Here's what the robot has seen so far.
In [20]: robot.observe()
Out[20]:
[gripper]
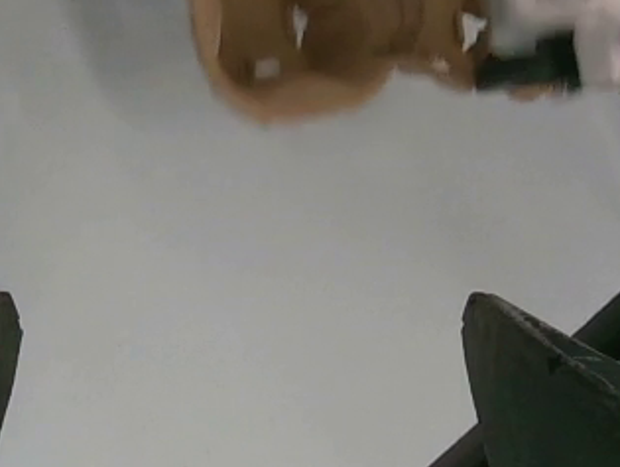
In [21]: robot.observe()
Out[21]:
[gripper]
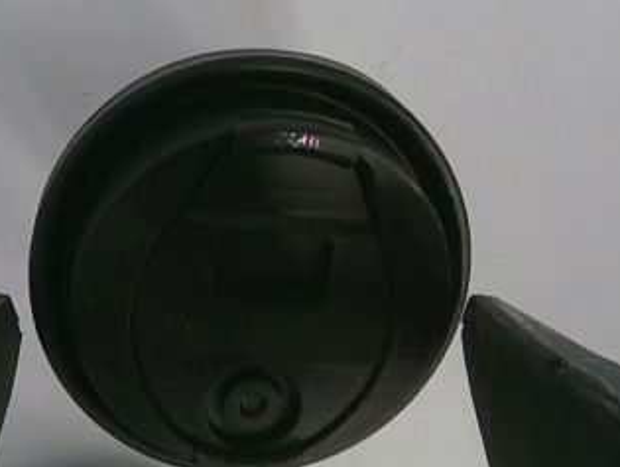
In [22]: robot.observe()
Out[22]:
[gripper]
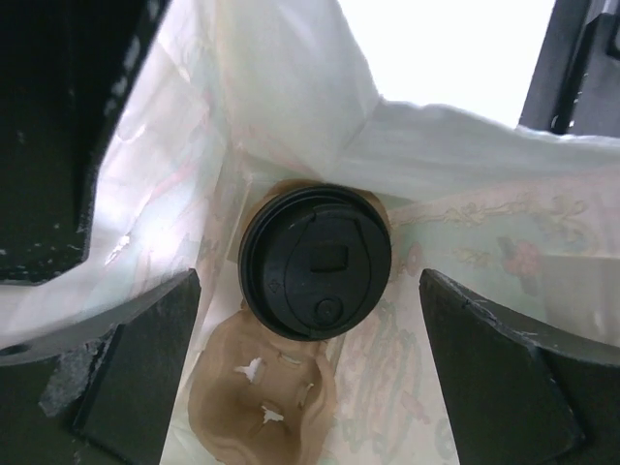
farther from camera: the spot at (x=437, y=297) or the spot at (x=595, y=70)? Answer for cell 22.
The spot at (x=595, y=70).
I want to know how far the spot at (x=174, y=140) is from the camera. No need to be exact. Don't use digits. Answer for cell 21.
Thirteen centimetres.
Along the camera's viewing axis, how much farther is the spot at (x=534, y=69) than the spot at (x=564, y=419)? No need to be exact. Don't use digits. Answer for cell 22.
Twenty-six centimetres.
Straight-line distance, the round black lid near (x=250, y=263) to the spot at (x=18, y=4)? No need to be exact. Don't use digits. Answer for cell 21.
Twelve centimetres.
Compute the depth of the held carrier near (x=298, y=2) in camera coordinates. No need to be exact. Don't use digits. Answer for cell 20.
Thirty-seven centimetres.
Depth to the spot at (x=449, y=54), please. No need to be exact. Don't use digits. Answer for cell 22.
Thirty-two centimetres.
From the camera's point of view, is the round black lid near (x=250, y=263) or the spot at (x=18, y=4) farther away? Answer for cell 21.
The spot at (x=18, y=4).
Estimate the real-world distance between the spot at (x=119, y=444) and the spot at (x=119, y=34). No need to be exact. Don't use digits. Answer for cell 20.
Twenty-two centimetres.
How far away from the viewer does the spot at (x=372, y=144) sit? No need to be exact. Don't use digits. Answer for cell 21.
Fourteen centimetres.
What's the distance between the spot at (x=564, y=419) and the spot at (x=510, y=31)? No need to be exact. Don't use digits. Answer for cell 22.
Thirty-five centimetres.
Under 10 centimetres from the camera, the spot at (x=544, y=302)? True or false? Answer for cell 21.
False.
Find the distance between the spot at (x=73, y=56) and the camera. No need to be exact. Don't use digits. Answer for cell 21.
Twenty-one centimetres.
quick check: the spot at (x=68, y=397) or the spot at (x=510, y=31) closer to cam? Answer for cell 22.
The spot at (x=68, y=397).
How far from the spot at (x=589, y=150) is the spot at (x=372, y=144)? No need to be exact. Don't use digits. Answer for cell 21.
Fifteen centimetres.
